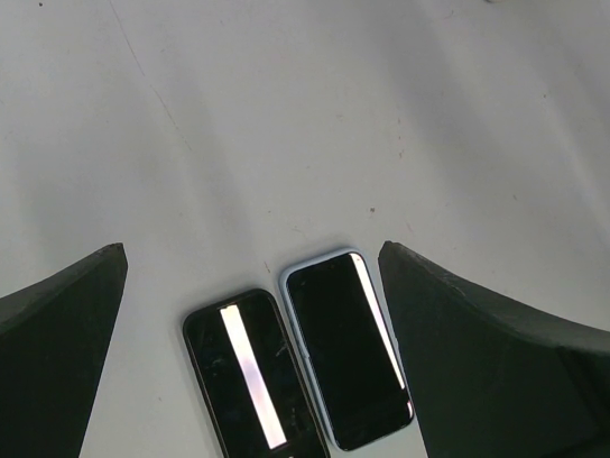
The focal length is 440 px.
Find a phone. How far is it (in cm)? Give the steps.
Location: (249, 378)
Endpoints: (206, 403), (298, 370)
Apparent size = sqrt((298 - 206)**2 + (403 - 370)**2) = 98 px
Actual size ~ 7.3 cm
Depth = focal length * actual size / apparent size = 440 * 7.3 / 98 = 32.8 cm
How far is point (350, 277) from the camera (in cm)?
35.7
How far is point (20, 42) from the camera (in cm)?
34.1
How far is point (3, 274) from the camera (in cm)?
31.7
